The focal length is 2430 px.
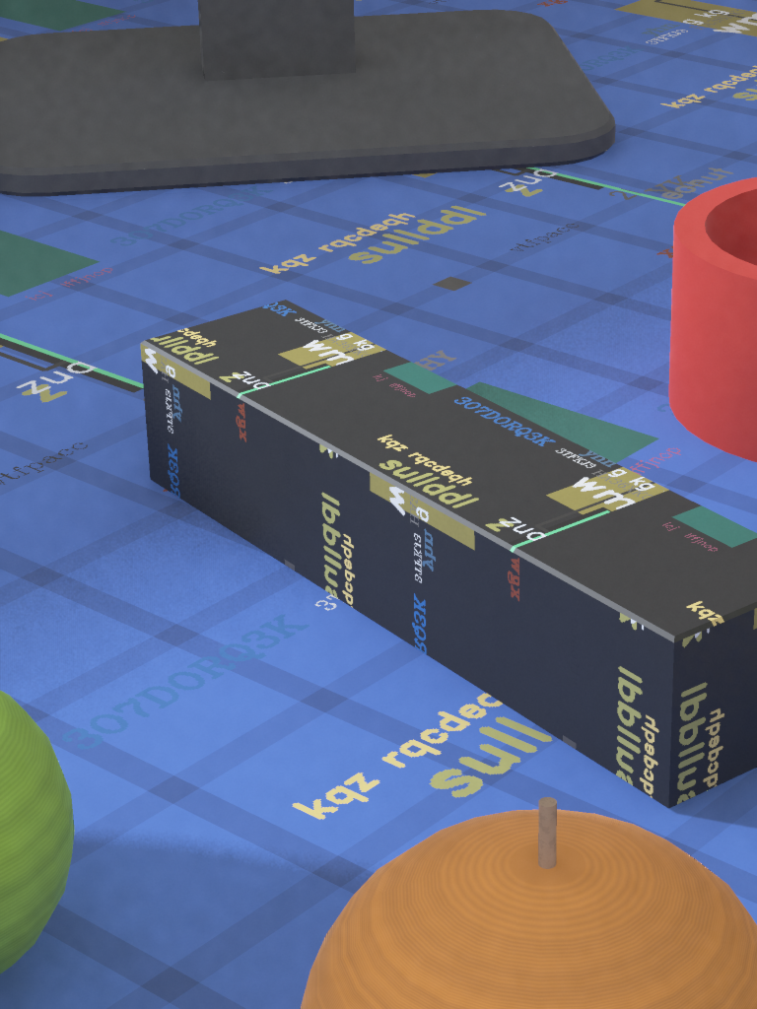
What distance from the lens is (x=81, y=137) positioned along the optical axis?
82.5cm

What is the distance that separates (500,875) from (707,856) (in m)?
0.127

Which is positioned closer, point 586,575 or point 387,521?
point 586,575

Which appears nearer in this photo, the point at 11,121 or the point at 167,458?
the point at 167,458

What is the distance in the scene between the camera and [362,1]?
3.330 ft

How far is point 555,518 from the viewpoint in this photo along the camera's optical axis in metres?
0.497

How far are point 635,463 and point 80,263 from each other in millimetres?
217

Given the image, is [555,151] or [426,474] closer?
[426,474]

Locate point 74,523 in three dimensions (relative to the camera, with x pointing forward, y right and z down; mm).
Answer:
(585, -73, 5)

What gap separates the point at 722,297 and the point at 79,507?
0.166 metres

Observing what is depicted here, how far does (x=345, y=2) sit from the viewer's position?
87.4cm

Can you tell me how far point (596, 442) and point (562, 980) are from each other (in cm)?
30.9

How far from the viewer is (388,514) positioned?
519mm

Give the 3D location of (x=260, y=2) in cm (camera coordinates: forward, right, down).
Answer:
(87.1, -4.2, -18.0)

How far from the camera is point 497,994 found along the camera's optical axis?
0.322m

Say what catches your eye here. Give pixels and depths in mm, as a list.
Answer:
- box (472, 538): 496 mm

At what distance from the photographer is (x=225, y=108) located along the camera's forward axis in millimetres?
850

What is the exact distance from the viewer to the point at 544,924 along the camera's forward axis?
32.8cm
